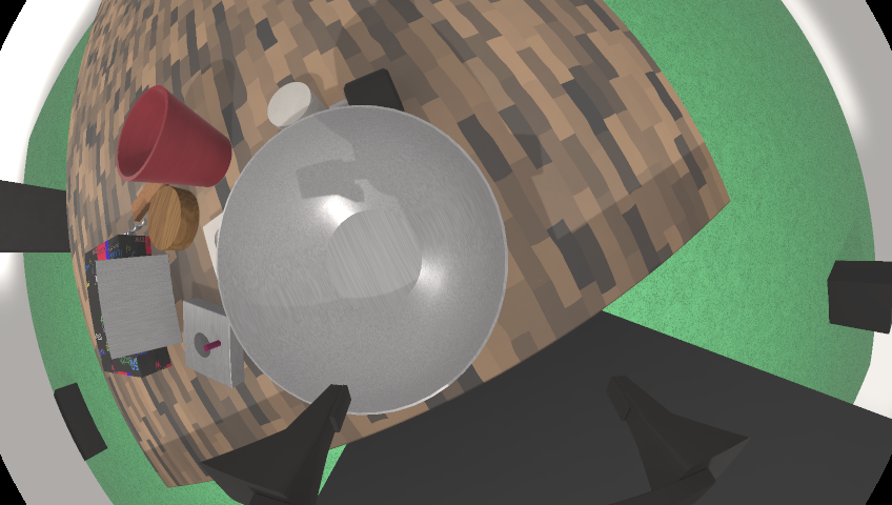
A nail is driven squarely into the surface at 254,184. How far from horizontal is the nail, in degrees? 9
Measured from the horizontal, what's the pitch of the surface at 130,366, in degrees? 0
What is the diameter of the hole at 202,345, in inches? 0.9
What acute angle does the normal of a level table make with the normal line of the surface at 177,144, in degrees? 83
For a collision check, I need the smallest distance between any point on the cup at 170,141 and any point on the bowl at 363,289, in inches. 2.7
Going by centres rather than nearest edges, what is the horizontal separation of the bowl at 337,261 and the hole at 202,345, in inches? 6.7
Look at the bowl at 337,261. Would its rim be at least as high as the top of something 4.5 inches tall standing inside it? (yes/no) no
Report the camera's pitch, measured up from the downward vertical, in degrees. 1
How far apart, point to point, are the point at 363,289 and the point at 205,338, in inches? 6.5
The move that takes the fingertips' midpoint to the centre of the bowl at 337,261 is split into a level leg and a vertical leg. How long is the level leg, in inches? 3.1
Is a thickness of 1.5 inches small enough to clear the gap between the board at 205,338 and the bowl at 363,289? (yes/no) yes
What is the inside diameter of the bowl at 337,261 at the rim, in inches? 6.2
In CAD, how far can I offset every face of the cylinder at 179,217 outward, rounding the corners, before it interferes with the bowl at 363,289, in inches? 3.9
